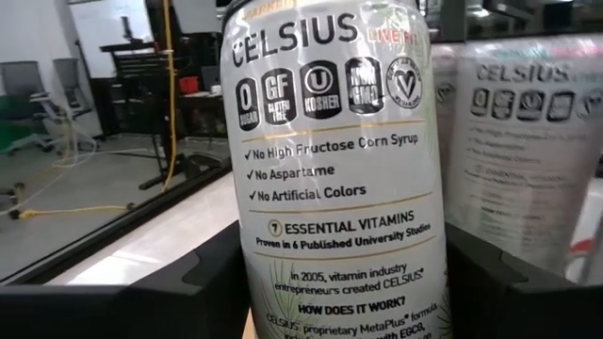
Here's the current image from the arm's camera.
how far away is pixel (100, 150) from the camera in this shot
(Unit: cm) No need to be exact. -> It's about 334 centimeters away.
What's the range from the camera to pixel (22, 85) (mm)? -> Roughly 3050 millimeters from the viewpoint.
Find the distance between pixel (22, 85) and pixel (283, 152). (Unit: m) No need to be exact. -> I get 4.22 meters.
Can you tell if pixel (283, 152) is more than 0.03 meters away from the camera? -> Yes
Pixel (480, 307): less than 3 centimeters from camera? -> No
